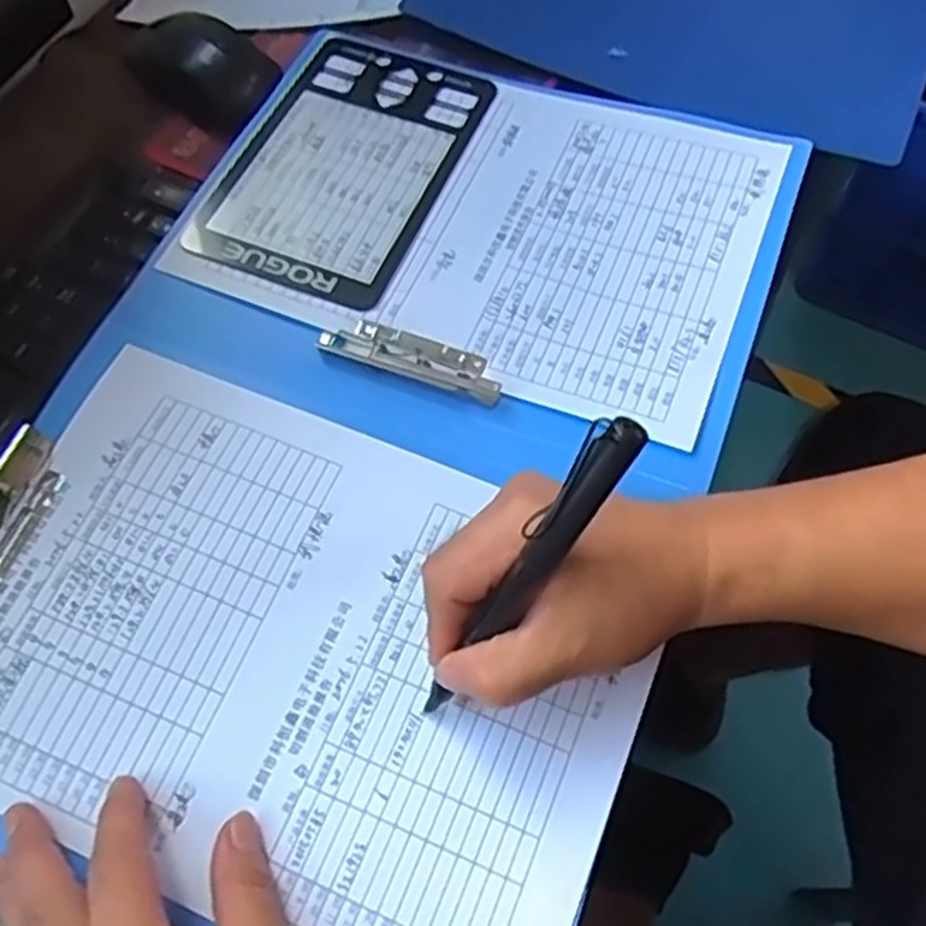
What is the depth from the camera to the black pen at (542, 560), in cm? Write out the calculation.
Edge pixels: (629, 417), (432, 712)
Physical size across the view ≈ 13.1 cm
Apparent size = √((629 - 432)² + (712 - 417)²) = 355 px
Focal length ≈ 870 px
Depth = focal length × physical size / apparent size = 870 × 13.1 / 355 = 32.1 cm
